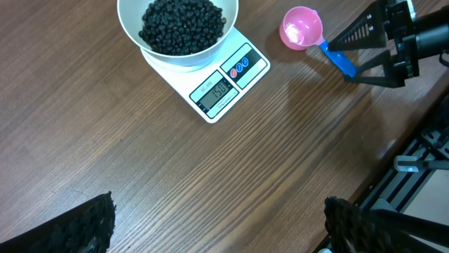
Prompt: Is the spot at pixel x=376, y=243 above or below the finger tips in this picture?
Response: In the picture, the spot at pixel x=376, y=243 is below the finger tips.

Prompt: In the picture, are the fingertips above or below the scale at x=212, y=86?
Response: The fingertips appear below the scale at x=212, y=86 in the picture.

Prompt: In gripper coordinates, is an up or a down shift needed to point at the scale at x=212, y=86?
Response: It's down.

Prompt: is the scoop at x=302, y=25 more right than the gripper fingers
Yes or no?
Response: Yes

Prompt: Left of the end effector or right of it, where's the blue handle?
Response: The blue handle? right.

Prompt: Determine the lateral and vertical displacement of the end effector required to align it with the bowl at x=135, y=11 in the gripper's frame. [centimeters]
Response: It's 13.7 cm left and 7.8 cm up.

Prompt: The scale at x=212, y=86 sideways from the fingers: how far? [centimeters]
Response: Something like 2.1 cm left.

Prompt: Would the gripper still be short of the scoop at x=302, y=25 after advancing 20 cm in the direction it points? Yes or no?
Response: Yes

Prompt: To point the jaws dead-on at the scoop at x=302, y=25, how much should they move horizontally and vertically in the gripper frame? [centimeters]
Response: Move 13.9 cm right and 5.6 cm up.

